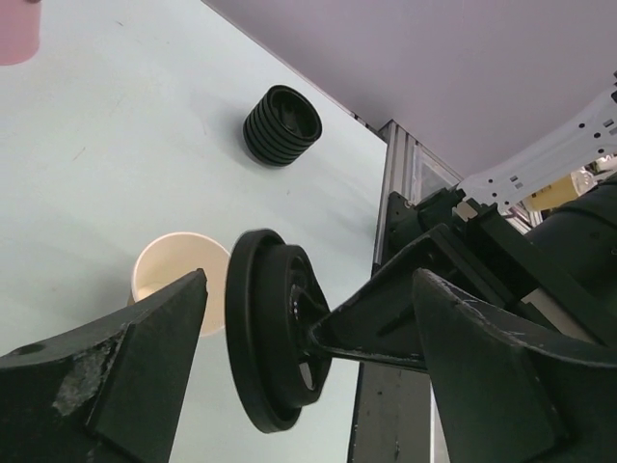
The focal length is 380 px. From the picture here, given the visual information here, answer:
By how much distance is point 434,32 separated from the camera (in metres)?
0.66

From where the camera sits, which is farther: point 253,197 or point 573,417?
point 253,197

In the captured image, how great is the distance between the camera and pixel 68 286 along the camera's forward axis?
1.068ft

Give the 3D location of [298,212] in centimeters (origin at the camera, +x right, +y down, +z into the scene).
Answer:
(-1.9, -3.0, 52.7)

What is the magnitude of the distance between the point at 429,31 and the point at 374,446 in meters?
0.65

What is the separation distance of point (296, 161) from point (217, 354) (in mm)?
311

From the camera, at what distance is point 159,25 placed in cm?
53.3

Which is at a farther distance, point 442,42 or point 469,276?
point 442,42

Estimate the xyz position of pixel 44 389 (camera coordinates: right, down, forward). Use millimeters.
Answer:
(-43, 25, 60)

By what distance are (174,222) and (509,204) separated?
40.9 centimetres

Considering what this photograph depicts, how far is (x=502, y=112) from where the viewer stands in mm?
744

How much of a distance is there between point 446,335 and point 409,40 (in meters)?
0.69

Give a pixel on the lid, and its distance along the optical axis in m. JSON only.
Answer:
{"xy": [274, 327], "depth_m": 0.142}

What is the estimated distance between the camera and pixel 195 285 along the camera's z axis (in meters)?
0.14

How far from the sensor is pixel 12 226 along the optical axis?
0.32m

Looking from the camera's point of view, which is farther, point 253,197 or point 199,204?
point 253,197

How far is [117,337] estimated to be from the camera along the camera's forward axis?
0.274 feet

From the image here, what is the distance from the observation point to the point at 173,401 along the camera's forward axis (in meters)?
0.11
